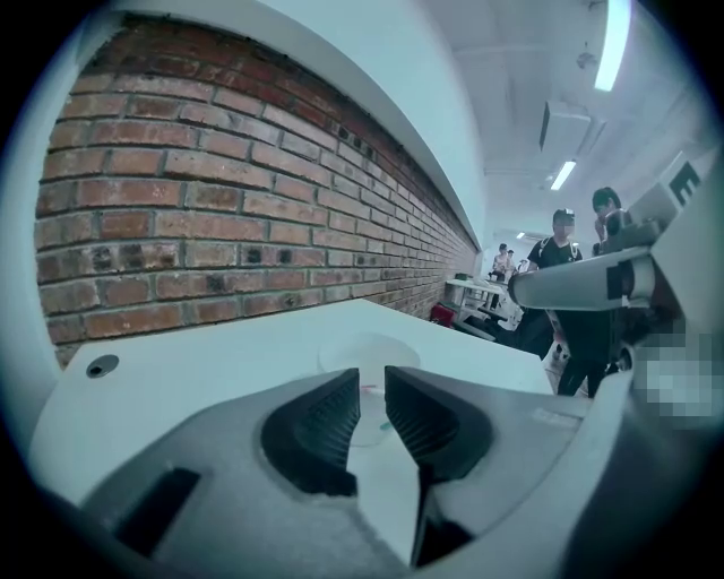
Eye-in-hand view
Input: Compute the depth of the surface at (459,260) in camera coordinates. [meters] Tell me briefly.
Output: Roughly 2.273 m.
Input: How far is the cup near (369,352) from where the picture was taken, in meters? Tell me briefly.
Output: Approximately 0.189 m.
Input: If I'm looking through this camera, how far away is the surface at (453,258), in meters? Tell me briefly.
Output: Roughly 1.896 m from the viewpoint.
